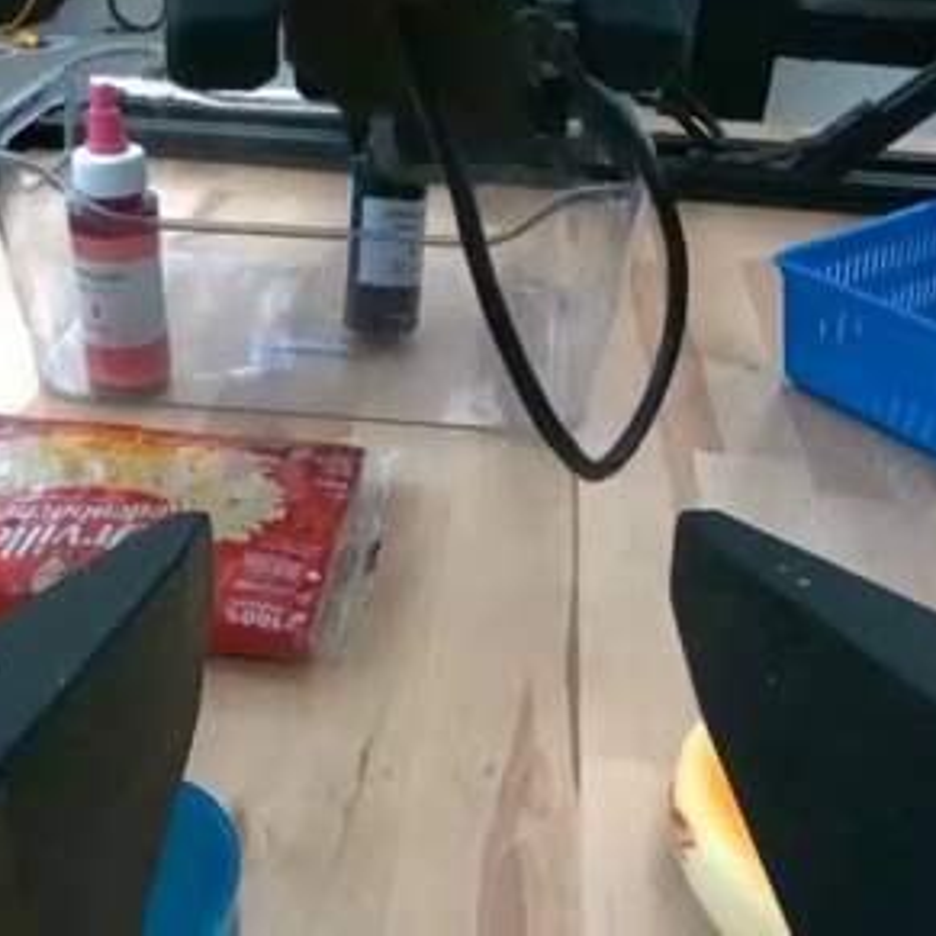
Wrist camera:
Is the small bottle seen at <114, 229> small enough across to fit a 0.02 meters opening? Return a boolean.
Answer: False
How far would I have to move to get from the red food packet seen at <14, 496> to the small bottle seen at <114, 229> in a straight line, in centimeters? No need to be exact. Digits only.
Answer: 10
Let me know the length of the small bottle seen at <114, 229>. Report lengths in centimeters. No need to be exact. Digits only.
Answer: 12
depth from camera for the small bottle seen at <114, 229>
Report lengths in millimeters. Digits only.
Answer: 379
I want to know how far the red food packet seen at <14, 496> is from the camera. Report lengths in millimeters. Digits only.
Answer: 333
